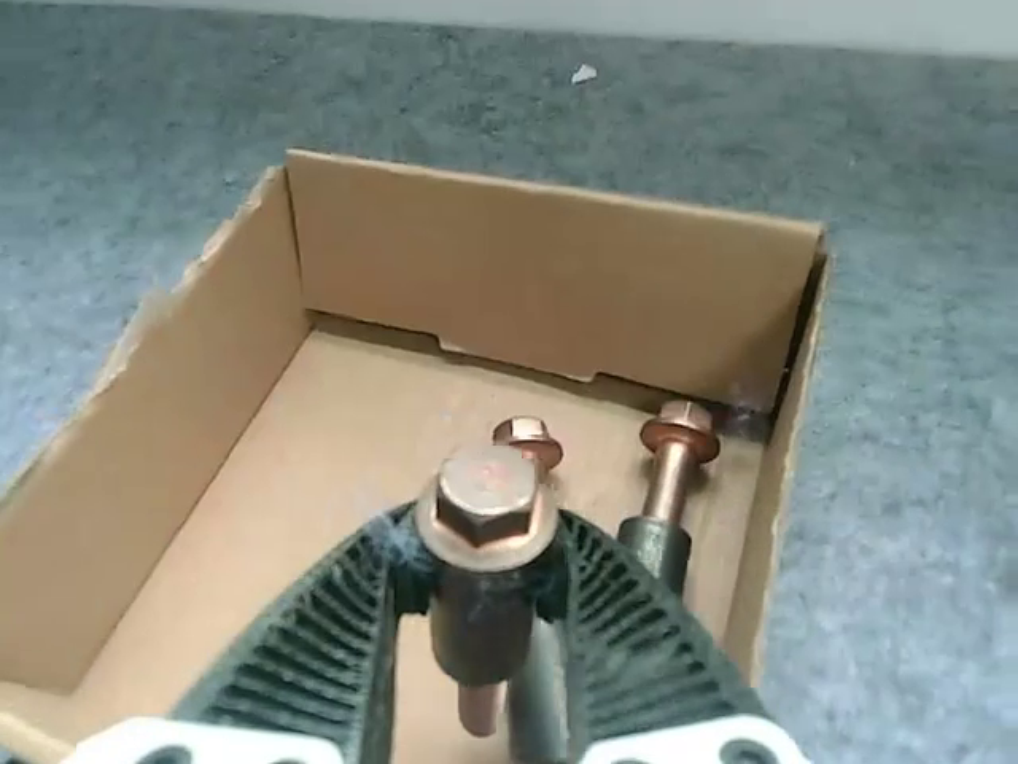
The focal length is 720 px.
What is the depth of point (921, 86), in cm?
26.9
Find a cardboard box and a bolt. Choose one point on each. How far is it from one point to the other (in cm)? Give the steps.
Cardboard box: pixel (252, 422), depth ≈ 21.9 cm
Bolt: pixel (679, 438), depth ≈ 18.1 cm
Gap in the image plane ≈ 12.2 cm
Depth gap = 21.9 − 18.1 = 3.8 cm
Total distance = √(gap in the image plane² + depth gap²) = √(12.2² + 3.8²) = 12.8 cm
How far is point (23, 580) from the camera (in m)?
0.158
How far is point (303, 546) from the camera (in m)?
0.193
